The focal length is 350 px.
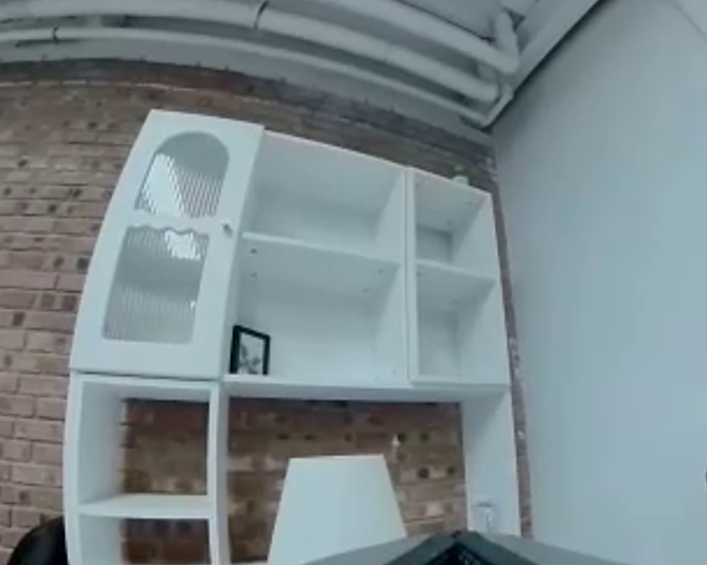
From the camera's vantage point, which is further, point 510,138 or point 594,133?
point 510,138

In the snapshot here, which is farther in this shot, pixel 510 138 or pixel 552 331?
pixel 510 138

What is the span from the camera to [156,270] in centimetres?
72.0

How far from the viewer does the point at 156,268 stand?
72.1 centimetres

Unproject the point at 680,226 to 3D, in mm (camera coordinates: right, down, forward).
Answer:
(821, -189, 671)

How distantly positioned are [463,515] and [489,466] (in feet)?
0.854

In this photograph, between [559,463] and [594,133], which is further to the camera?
[594,133]

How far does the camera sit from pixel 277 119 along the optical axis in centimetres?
137.0

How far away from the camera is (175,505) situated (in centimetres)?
59.4

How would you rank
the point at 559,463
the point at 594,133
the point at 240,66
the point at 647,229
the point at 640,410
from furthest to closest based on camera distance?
1. the point at 240,66
2. the point at 594,133
3. the point at 559,463
4. the point at 647,229
5. the point at 640,410

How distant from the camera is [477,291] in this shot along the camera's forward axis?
0.995m

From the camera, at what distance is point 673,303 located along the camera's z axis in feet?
2.159

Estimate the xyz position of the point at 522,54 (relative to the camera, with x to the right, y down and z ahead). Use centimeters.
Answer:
(65.0, -100.7, 129.6)

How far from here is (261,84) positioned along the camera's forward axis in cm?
142.9

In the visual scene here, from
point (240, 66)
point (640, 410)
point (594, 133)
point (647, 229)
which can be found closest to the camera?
point (640, 410)

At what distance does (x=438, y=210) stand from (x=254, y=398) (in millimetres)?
805

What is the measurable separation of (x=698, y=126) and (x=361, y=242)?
1046mm

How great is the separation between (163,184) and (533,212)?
1.240m

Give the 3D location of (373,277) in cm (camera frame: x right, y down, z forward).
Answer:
(5.2, -1.3, 95.5)

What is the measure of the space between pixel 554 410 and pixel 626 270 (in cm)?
52.9

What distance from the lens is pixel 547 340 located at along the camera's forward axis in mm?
1097

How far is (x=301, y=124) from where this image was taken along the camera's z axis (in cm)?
138.8

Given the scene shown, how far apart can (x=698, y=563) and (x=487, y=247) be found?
3.441 feet
